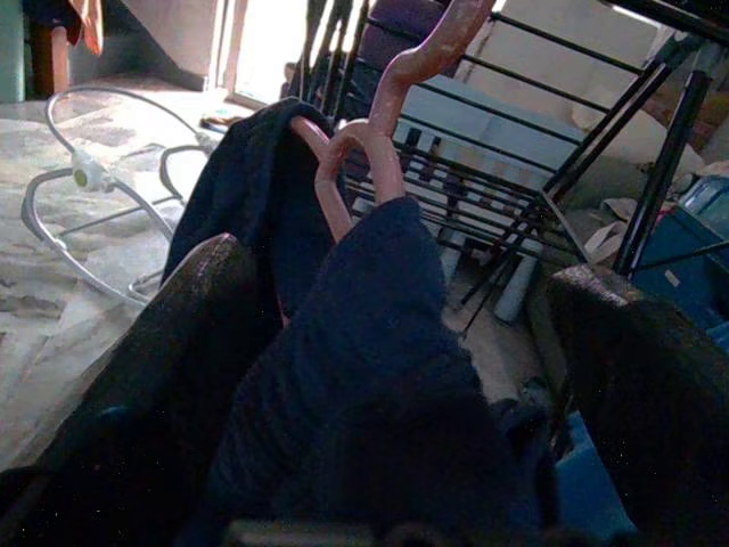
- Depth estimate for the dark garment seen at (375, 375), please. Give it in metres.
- 0.081 m
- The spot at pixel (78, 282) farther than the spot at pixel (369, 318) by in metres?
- 0.974 m
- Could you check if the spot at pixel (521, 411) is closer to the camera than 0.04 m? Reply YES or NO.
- NO
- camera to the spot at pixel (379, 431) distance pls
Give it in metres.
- 0.076 m
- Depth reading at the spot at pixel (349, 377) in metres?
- 0.083 m
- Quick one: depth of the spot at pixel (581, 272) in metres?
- 0.093 m
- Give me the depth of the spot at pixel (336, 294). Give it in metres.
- 0.090 m
